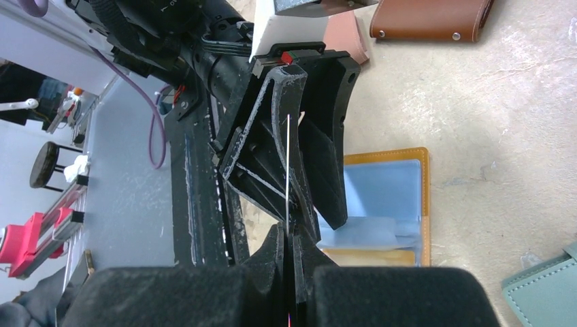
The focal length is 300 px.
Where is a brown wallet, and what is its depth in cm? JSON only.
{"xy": [407, 20], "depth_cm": 28.0}
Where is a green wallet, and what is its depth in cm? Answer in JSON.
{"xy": [539, 291], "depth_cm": 16.3}
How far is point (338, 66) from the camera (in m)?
0.19
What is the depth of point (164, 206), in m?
0.50
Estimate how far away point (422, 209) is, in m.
0.24
